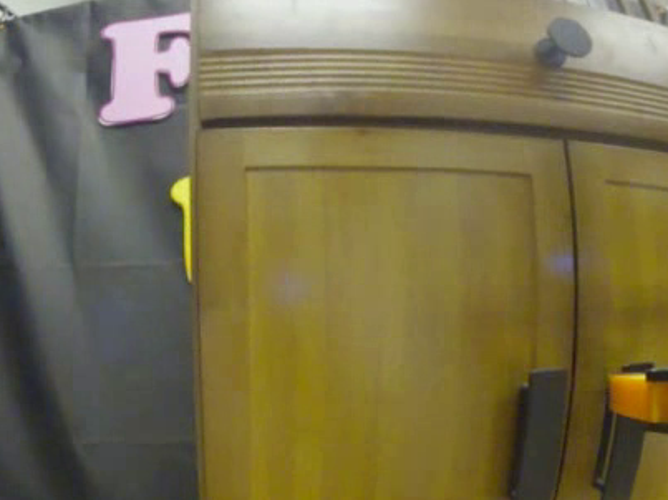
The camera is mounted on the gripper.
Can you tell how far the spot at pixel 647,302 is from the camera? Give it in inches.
14.5 inches
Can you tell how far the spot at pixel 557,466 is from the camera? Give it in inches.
13.4 inches
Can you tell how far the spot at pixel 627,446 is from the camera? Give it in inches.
12.9 inches
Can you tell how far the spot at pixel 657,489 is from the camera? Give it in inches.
14.1 inches
